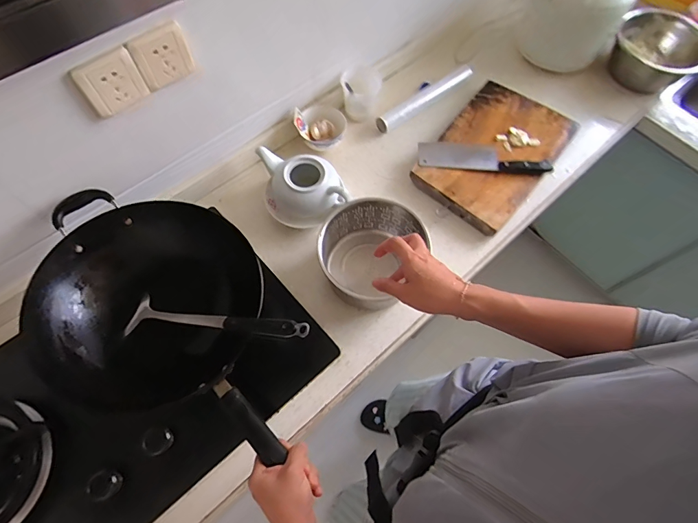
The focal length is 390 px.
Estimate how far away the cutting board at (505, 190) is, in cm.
91.8
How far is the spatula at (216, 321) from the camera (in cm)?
59.2
